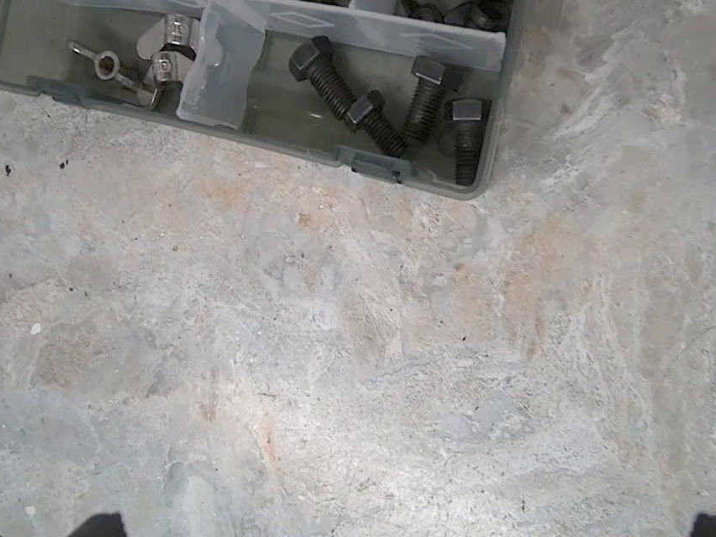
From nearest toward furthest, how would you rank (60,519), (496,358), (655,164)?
(655,164) → (496,358) → (60,519)

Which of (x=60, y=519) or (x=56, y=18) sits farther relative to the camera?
(x=60, y=519)

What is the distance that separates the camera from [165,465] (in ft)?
1.214

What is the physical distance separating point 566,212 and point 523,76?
7.1cm

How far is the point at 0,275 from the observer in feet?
1.351

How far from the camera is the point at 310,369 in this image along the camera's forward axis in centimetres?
33.5

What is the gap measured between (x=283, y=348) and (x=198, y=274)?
0.070 metres

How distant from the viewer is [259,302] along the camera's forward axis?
1.131 feet

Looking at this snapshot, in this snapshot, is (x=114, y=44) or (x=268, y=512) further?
(x=114, y=44)

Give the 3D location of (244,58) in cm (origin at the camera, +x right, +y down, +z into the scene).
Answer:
(-6.3, -11.1, 32.0)

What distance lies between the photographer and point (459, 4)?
0.969 ft

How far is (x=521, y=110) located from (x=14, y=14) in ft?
0.988

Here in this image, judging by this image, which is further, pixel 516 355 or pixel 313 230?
pixel 313 230

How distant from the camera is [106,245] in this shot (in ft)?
1.250

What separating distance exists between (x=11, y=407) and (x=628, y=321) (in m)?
0.393

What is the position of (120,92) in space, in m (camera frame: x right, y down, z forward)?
(-0.150, -0.106, 0.369)

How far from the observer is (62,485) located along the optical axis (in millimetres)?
397

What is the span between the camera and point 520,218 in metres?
0.291

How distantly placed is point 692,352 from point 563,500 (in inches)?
3.69

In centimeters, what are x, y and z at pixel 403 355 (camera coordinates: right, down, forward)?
(2.6, 4.4, 31.5)

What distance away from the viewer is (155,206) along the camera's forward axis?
36.8 cm

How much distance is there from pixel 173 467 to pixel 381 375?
144 mm

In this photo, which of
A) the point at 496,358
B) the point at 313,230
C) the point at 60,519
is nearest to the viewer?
the point at 496,358
